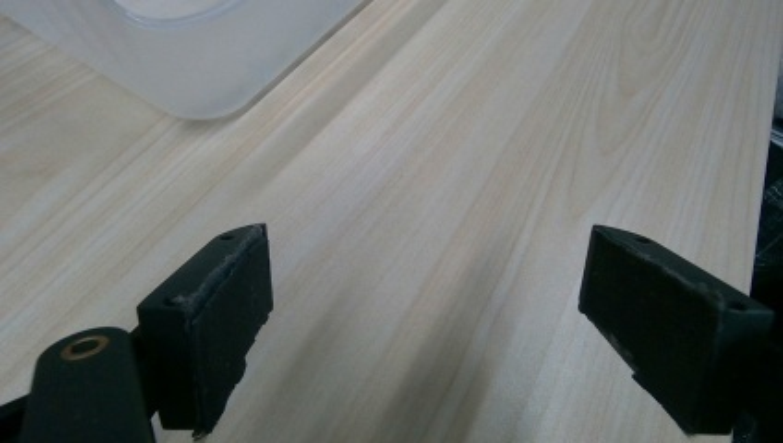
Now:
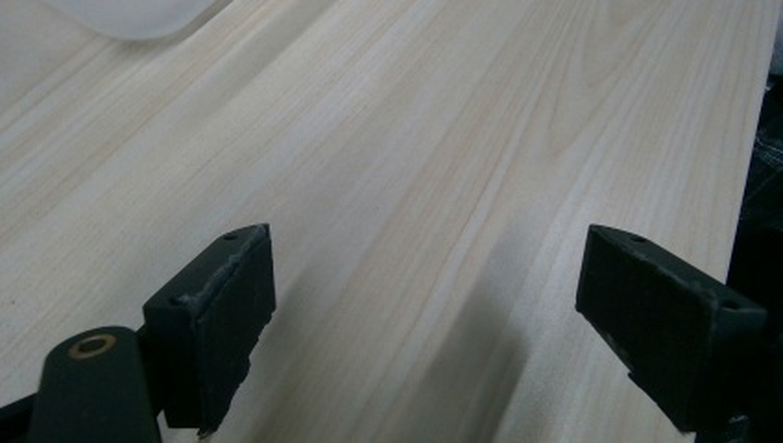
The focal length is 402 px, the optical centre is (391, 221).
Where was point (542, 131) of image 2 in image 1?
[562, 197]
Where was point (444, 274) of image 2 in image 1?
[477, 333]
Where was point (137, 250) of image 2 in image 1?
hidden
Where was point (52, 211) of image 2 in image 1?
[126, 274]
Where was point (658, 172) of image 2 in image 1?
[672, 235]
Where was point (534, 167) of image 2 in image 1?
[556, 230]
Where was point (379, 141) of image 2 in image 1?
[414, 208]
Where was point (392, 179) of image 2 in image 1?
[427, 244]
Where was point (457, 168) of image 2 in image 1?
[485, 233]
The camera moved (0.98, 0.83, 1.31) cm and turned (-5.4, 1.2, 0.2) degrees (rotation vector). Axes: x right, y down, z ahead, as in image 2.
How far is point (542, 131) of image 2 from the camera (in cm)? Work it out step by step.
Same point in image 1: (562, 197)
Lens distortion: small
Without the rotation = (562, 197) rotated by (5.4, -1.2, -0.2) degrees = (554, 158)
Shift in y = 158 − 131 = 27 px
Pixels from centre = 158 − 221 = -63 px
Depth = (focal length × move down − pixels from centre × move ahead) / shift = (402 × 0.83 − (-63) × 1.31) / 27 = (333.66 − (-82.53)) / 27 = 416.19 / 27 = 15.4 cm
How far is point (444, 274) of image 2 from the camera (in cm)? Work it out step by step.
Same point in image 1: (477, 333)
Lens distortion: small
Without the rotation = (477, 333) rotated by (5.4, -1.2, -0.2) degrees = (467, 292)
Shift in x = 467 − 444 = 23 px
Pixels from centre = 467 − 391 = 76 px
Depth = (focal length × move right − pixels from centre × move ahead) / shift = (402 × 0.98 − 76 × 1.31) / 23 = (393.96 − 99.56) / 23 = 294.4 / 23 = 12.8 cm
